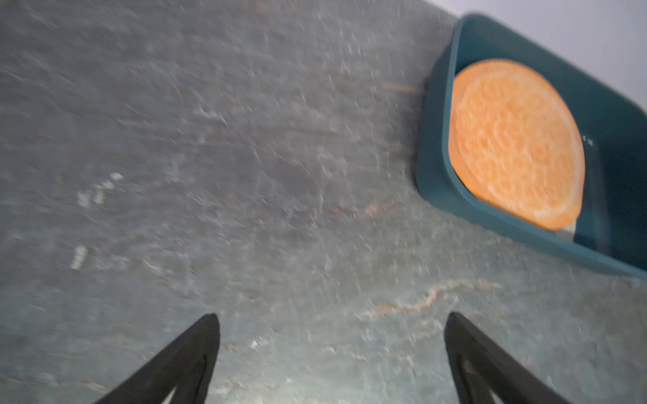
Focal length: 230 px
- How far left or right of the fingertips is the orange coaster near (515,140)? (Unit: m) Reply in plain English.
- 0.238 metres to the right.
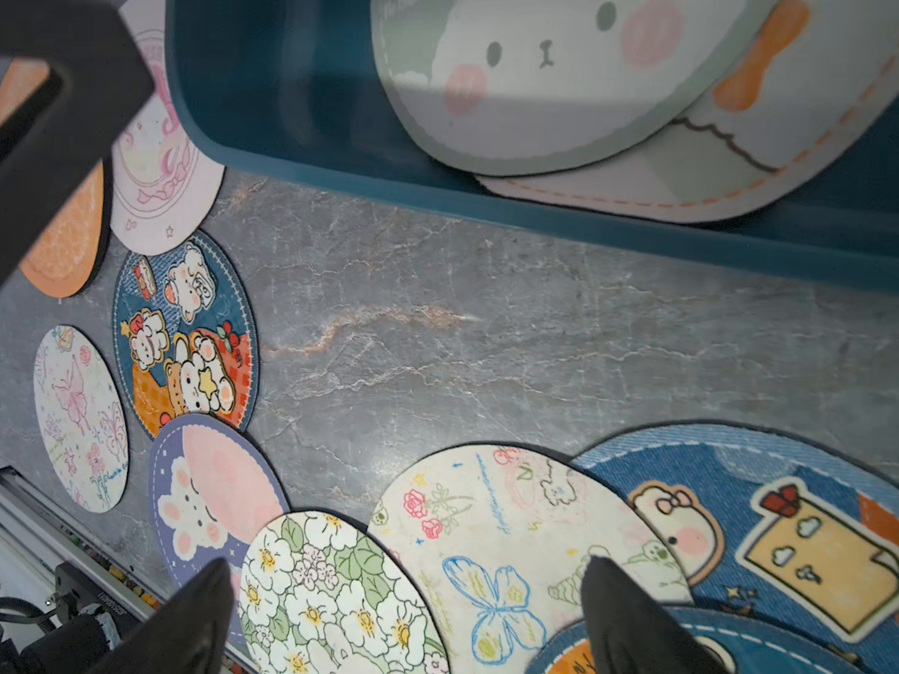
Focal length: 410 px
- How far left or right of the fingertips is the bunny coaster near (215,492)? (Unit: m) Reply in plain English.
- 0.152 metres to the left.
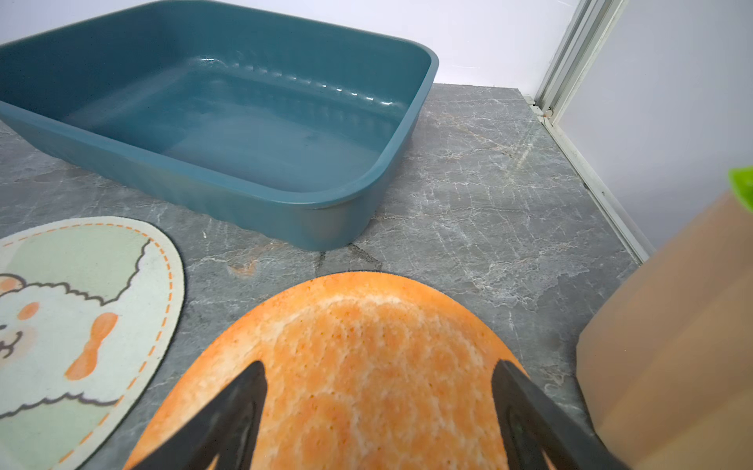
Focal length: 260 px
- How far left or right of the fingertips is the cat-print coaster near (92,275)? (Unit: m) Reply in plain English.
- 0.199 metres to the left.
